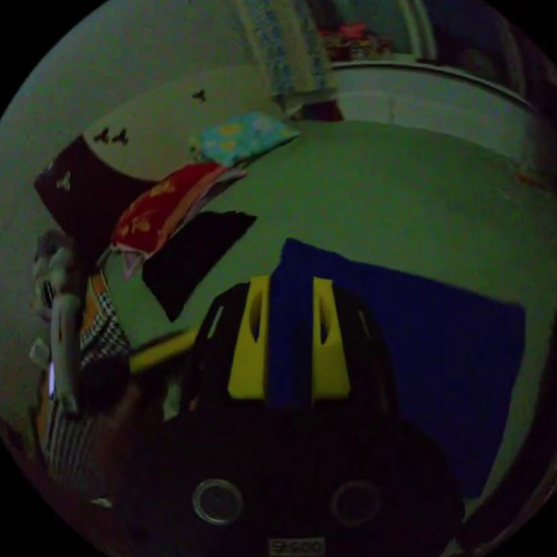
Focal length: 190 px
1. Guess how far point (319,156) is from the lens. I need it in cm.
71.9 centimeters
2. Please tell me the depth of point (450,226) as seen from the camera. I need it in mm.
325 millimeters
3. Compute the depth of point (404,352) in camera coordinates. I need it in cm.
23.5 centimeters
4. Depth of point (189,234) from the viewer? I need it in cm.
56.1 centimeters
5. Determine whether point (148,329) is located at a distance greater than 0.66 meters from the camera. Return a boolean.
False
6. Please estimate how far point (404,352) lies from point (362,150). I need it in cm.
81.9 centimeters
